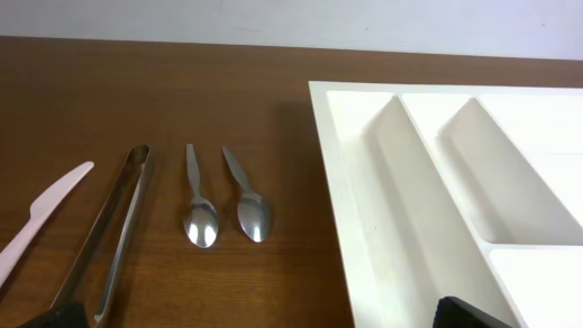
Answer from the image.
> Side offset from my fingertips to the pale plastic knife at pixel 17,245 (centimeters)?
19.0 cm to the left, approximately.
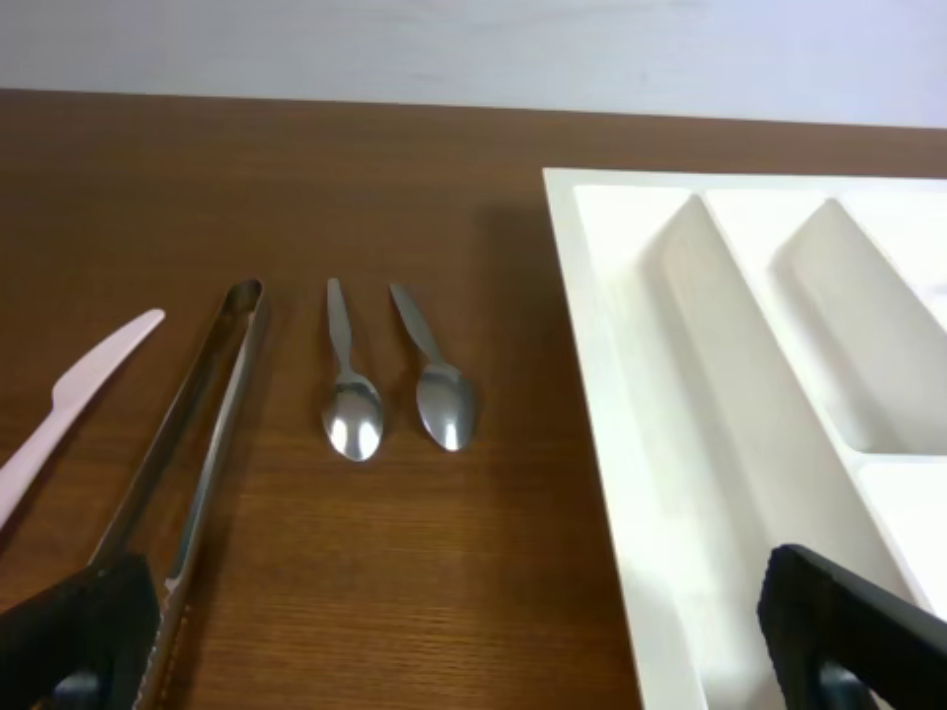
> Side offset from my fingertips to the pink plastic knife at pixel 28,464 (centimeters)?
18.8 cm to the left, approximately.
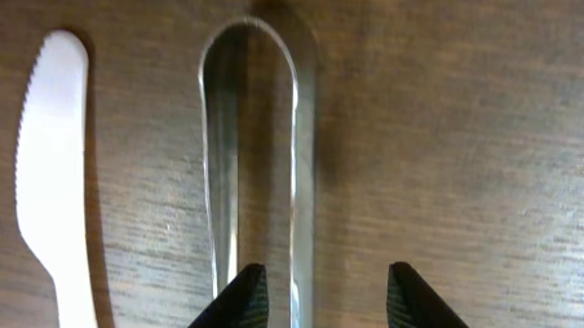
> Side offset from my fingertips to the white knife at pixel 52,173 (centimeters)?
8.2 cm to the left, approximately.
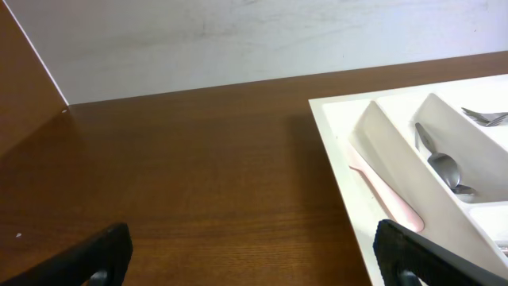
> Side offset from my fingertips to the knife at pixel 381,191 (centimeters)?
14.8 cm to the right, approximately.
